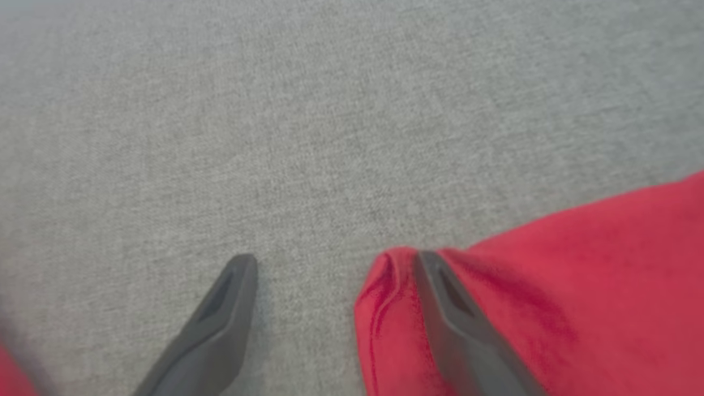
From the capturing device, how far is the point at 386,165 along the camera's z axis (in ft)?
0.382

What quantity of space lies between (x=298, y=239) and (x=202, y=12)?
0.122 m

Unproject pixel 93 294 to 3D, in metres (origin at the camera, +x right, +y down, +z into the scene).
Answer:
(-0.070, 0.026, 0.106)

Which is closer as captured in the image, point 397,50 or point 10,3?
point 397,50

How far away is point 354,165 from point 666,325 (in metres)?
0.082

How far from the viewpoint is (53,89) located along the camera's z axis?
157 mm

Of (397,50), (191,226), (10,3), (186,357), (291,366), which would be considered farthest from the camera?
(10,3)

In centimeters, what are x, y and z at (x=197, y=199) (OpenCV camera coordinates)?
(-4.5, 0.1, 11.8)

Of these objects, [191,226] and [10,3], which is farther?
[10,3]

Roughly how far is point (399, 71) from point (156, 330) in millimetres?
105

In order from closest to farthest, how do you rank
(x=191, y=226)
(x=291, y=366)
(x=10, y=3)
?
(x=291, y=366)
(x=191, y=226)
(x=10, y=3)

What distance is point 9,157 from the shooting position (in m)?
0.139

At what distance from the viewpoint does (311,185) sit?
116 millimetres

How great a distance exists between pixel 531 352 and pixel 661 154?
0.068 meters

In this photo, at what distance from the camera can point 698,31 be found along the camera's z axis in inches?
5.16

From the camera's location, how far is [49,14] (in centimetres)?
19.3

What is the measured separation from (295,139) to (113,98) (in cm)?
7.7

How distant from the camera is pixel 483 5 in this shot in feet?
0.491

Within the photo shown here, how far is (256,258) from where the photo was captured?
106mm

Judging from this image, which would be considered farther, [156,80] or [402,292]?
[156,80]

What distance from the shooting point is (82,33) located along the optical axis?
177 millimetres

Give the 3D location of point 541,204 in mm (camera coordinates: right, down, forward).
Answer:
(48, 2, 104)

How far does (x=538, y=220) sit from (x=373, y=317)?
4.5 cm
